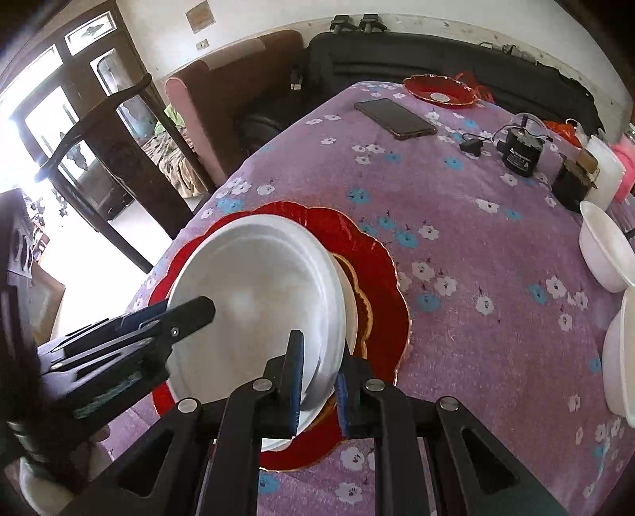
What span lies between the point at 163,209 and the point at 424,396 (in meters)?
0.755

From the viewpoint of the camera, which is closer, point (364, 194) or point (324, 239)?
point (324, 239)

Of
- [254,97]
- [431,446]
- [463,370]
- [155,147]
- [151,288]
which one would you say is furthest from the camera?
[155,147]

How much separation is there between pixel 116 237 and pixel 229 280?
0.572 metres

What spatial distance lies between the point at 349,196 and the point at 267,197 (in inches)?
3.67

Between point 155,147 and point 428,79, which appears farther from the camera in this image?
point 155,147

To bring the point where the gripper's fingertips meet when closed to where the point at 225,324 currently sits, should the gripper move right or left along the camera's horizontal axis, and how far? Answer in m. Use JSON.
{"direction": "left", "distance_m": 0.062}

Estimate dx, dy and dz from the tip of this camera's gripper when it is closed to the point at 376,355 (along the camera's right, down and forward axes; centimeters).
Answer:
(3.7, 1.3, 0.8)

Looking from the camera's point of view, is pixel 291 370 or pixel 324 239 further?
pixel 324 239

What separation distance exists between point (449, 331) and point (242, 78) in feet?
4.669

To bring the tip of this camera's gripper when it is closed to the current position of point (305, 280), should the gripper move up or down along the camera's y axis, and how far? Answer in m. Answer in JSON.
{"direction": "up", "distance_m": 0.033}

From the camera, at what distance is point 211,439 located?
0.198 feet

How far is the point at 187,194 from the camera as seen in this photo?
1539 mm

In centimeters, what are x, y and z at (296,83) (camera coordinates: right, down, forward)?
(-10.4, -113.8, 112.6)

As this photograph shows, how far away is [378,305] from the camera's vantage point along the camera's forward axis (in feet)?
0.496

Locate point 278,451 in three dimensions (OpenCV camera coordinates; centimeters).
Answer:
(-2.1, 10.3, 11.3)

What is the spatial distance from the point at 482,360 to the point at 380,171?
9.25 inches

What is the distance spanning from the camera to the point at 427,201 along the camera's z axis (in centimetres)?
23.6

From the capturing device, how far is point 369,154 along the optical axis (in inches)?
11.51

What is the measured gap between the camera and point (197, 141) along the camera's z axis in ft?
3.504

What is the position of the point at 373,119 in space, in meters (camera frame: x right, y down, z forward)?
(0.101, -0.261, 0.345)

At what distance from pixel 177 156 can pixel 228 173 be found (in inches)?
19.19

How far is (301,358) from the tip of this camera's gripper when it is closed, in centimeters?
3.3

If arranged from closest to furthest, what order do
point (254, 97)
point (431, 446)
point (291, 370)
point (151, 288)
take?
1. point (431, 446)
2. point (291, 370)
3. point (151, 288)
4. point (254, 97)

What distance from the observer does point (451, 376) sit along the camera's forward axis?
150 mm

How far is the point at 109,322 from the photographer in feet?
0.406

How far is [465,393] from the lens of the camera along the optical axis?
140mm
